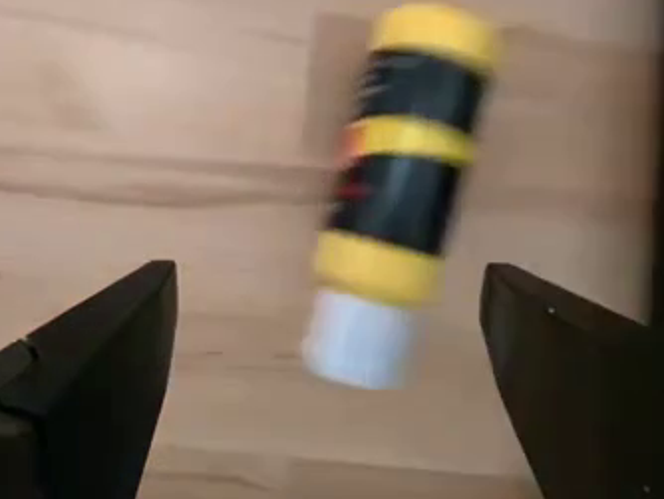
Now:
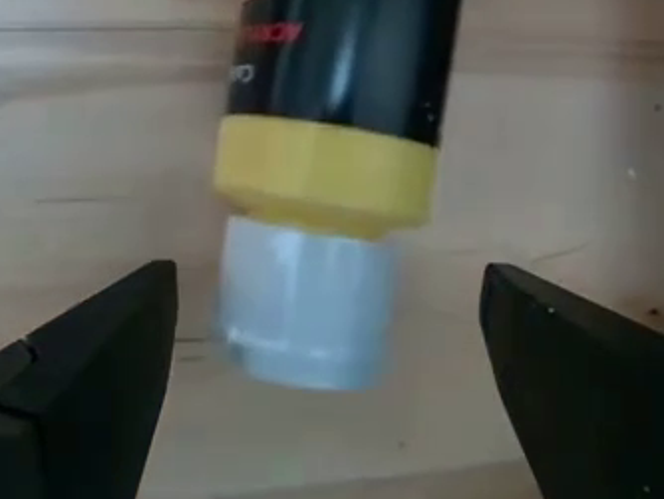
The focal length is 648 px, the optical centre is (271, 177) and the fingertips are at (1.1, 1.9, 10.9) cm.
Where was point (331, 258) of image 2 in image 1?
[375, 316]
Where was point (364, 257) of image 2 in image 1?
[395, 317]
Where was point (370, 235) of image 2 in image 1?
[400, 305]
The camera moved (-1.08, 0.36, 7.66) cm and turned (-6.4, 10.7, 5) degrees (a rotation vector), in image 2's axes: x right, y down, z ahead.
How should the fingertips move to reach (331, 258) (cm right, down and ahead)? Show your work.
In image 1: (375, 316)
Lens distortion: small
Corrected for the turn = (375, 316) rotated by (6.4, -10.7, -5) degrees = (261, 236)
Shift in x = 261 - 331 = -70 px
Pixels from centre = 261 - 271 = -10 px
Depth = (focal length * move right - pixels from centre * move ahead) / shift = (648 * (-1.08) - (-10) * 7.66) / (-70) = (-699.84 - (-76.6)) / (-70) = -623.24 / (-70) = 8.9 cm
Right of the camera = (x - centre x) * depth / focal length = (331 - 271) * 8.9 / 648 = 0.8 cm
Down from the camera = (y - centre y) * depth / focal length = (258 - 177) * 8.9 / 648 = 1.1 cm
From the fingertips = (right, down, depth) - fingertips = (0.8, 1.1, 8.9) - (1.1, 1.9, 10.9) = (-0.3, -0.8, -2.0) cm
Is that point where the fingertips would close? maybe
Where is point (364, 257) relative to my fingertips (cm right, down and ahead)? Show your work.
In image 1: (395, 317)
Lens distortion: small
Corrected for the turn = (395, 317) rotated by (6.4, -10.7, -5) degrees = (280, 235)
Shift in x = 280 - 364 = -84 px
Pixels from centre = 280 - 271 = 9 px
Depth = (focal length * move right - pixels from centre * move ahead) / shift = (648 * (-1.08) - 9 * 7.66) / (-84) = (-699.84 - 68.94) / (-84) = -768.78 / (-84) = 9.2 cm
Right of the camera = (x - centre x) * depth / focal length = (364 - 271) * 9.2 / 648 = 1.3 cm
Down from the camera = (y - centre y) * depth / focal length = (257 - 177) * 9.2 / 648 = 1.1 cm
From the fingertips = (right, down, depth) - fingertips = (1.3, 1.1, 9.2) - (1.1, 1.9, 10.9) = (0.2, -0.8, -1.7) cm
Is that point where the fingertips would close? maybe
